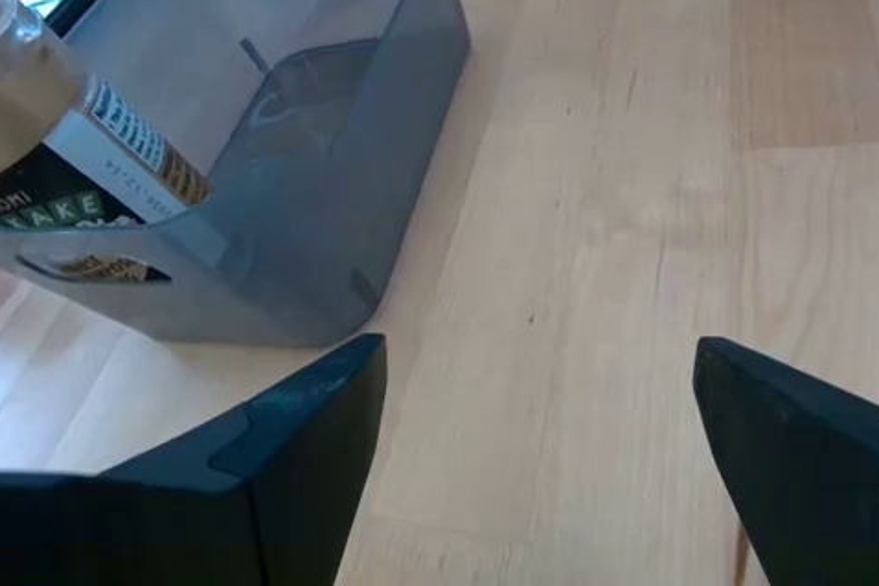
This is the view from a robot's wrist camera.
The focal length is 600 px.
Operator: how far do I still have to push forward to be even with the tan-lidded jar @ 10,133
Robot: Close to 6.5 cm.
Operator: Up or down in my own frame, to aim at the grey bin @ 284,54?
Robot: Go up.
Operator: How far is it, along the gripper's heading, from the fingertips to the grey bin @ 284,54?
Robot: Looks like 24.8 cm.
